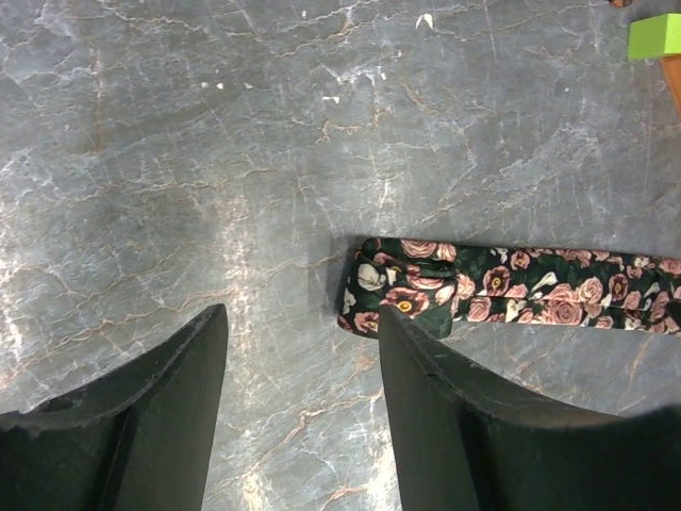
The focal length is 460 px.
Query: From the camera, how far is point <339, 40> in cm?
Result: 23.2 centimeters
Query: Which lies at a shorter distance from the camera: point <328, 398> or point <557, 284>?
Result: Point <328, 398>
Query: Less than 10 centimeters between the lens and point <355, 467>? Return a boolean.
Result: False
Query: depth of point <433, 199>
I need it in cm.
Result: 28.1 centimeters
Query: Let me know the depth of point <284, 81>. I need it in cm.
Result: 22.2 centimeters
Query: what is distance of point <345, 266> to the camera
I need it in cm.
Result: 26.0 centimeters
